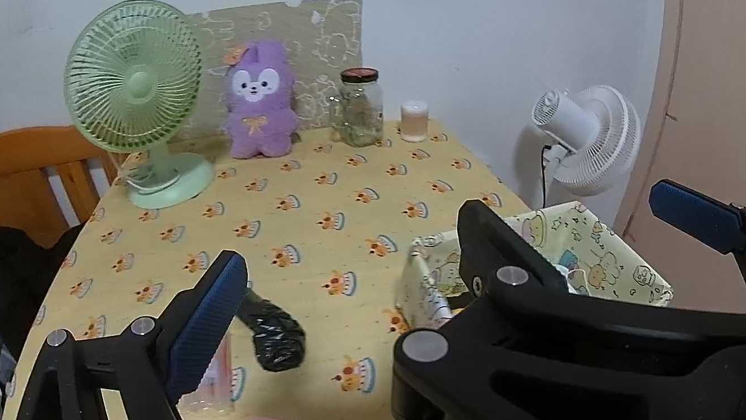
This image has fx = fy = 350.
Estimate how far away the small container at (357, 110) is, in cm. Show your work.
True size ≈ 15.1 cm
Edge pixels: (355, 68), (355, 146)
Size in pixels = 146 - 68 = 78 px
Depth = focal length * true size / size in pixels = 350 * 15.1 / 78 = 67.8 cm
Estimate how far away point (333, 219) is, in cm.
46.6
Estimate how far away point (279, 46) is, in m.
0.631
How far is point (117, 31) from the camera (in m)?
0.327
